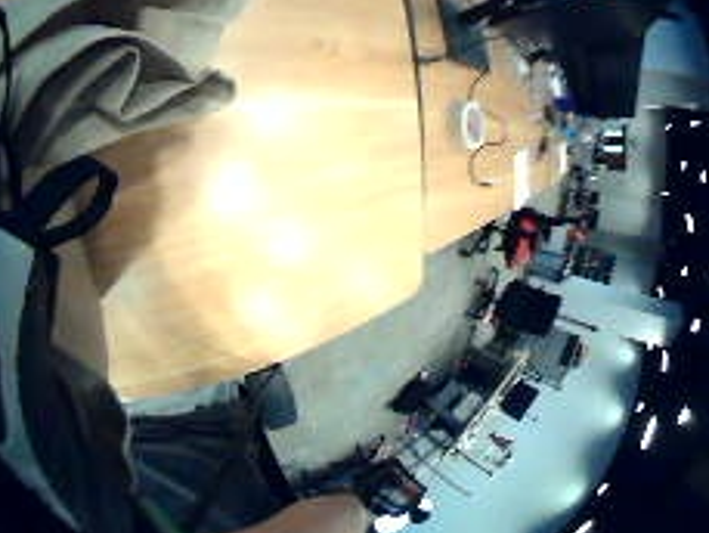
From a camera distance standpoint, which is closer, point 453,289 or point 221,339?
point 221,339

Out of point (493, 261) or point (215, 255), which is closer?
point (215, 255)

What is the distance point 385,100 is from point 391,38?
104mm

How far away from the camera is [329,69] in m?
0.21

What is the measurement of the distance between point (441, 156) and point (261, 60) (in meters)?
0.40

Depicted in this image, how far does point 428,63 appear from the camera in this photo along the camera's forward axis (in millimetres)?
354

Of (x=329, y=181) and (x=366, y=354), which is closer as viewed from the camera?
(x=329, y=181)

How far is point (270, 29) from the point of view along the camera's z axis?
0.16m

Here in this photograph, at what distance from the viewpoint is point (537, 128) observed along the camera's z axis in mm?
837

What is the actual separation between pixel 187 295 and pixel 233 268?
0.195ft

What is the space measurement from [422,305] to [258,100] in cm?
191.4

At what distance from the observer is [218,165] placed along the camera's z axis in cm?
19.3

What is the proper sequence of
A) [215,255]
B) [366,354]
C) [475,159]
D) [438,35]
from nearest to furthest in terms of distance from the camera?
[215,255], [438,35], [475,159], [366,354]

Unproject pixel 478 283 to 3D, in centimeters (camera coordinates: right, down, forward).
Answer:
(131.7, 23.0, 248.0)

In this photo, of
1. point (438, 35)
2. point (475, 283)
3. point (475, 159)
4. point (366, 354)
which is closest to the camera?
point (438, 35)

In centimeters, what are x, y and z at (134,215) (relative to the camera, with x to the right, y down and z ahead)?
(-20.4, -3.5, 16.3)

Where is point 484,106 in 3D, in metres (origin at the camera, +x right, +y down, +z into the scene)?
(0.372, -0.404, 0.512)

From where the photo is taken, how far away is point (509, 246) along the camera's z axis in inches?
66.26

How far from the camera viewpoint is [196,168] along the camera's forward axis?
0.597 feet

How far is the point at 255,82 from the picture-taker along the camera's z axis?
0.582ft

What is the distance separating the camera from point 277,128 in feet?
0.69

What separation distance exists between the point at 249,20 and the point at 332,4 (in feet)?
0.39

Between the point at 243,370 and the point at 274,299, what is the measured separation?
114 mm
